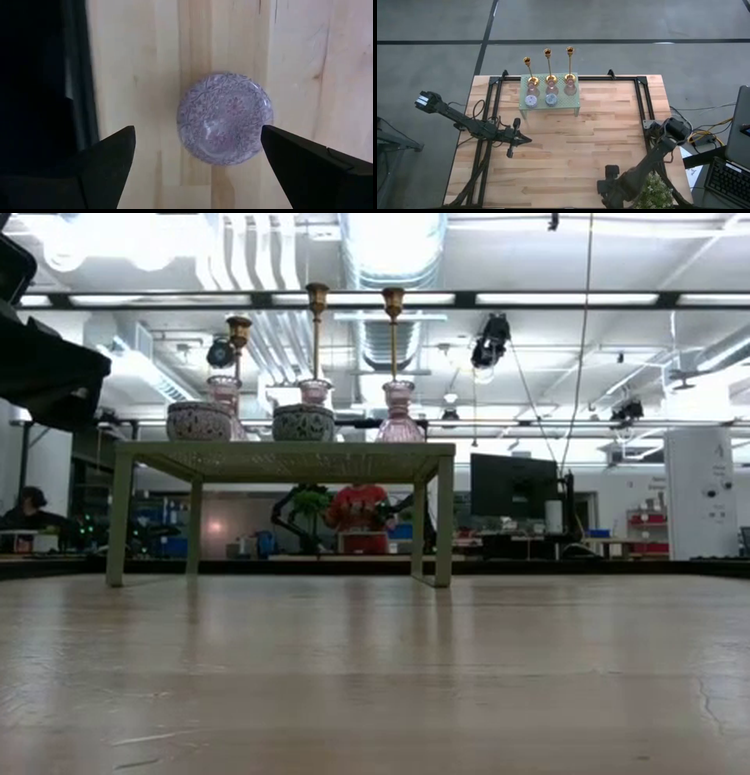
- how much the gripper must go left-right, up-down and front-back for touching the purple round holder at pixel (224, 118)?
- right: 1.5 centimeters, up: 0.3 centimeters, forward: 1.7 centimeters
